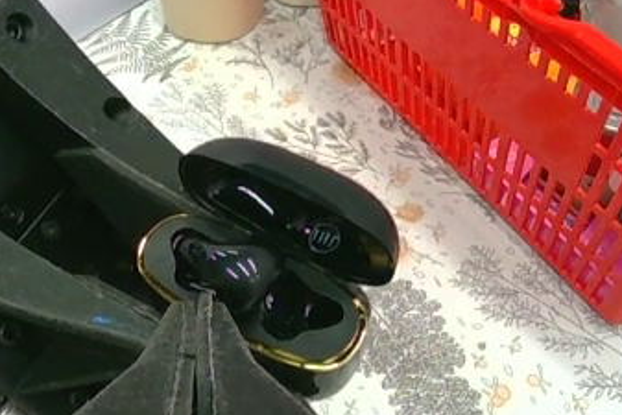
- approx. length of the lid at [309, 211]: 5.1 centimetres
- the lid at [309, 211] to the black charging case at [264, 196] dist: 1.1 centimetres
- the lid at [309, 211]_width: 2.1 centimetres
